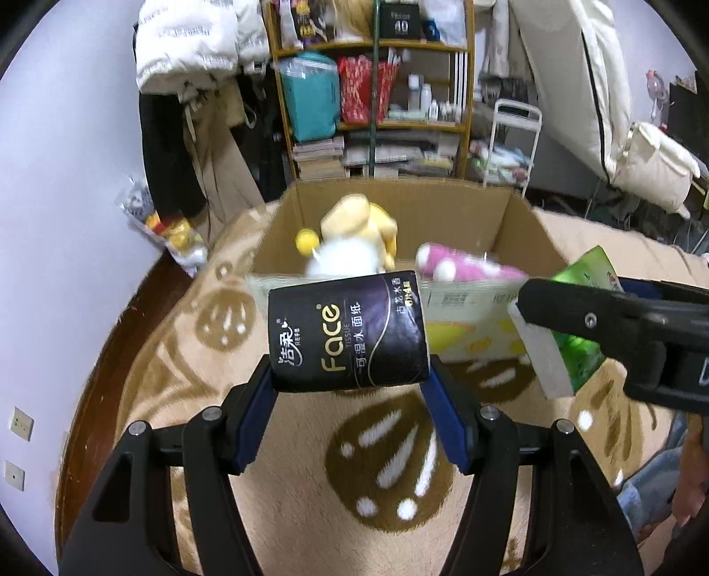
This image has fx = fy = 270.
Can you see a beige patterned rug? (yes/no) yes
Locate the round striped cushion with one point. no round striped cushion in view
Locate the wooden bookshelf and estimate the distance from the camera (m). column 376, row 87, 0.703 m
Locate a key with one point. not in the image
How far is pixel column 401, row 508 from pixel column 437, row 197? around 0.292 m
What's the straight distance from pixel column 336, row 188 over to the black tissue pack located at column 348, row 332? around 0.198 m
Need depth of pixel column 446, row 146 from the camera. around 0.951 m
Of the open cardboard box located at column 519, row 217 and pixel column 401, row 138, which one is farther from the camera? pixel column 401, row 138
